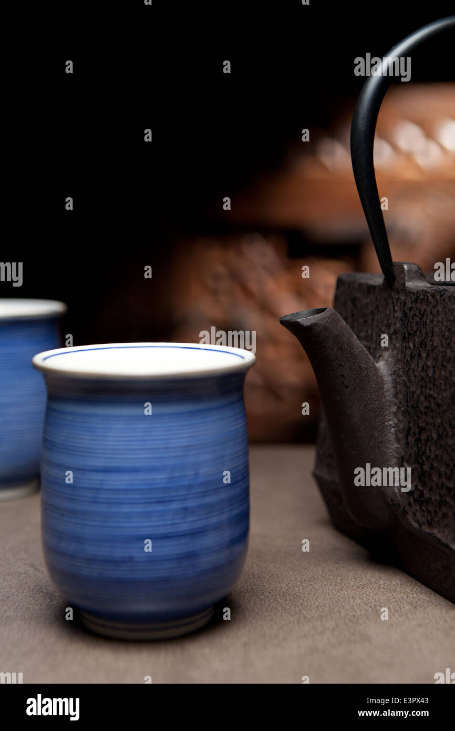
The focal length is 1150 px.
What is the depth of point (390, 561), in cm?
44.0
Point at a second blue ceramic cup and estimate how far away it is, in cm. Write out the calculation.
Position in the image: (144, 483)
Opposite edges: (144, 343), (144, 637)
Apparent span = 637 - 343 = 294 px
Actual span: about 9.1 cm
Depth = focal length * actual span / apparent span = 1150 * 9.1 / 294 = 35.6 cm
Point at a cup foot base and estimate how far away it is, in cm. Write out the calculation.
Position in the image: (146, 627)
Opposite edges: (84, 626), (210, 618)
Apparent span = sqrt((210 - 84)^2 + (626 - 618)^2) = 126 px
Actual span: about 4.1 cm
Depth = focal length * actual span / apparent span = 1150 * 4.1 / 126 = 37.4 cm
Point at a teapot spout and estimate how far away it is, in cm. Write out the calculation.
Position in the image: (350, 406)
Opposite edges: (323, 309), (383, 526)
Apparent span = sqrt((383 - 323)^2 + (526 - 309)^2) = 225 px
Actual span: about 8.0 cm
Depth = focal length * actual span / apparent span = 1150 * 8.0 / 225 = 40.9 cm
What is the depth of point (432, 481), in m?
0.404
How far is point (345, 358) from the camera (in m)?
0.402
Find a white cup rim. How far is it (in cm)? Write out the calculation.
Position in the image: (142, 364)
Opposite edges: (32, 362), (256, 359)
Apparent span = sqrt((256 - 32)^2 + (362 - 359)^2) = 224 px
Actual span: about 7.5 cm
Depth = focal length * actual span / apparent span = 1150 * 7.5 / 224 = 38.5 cm
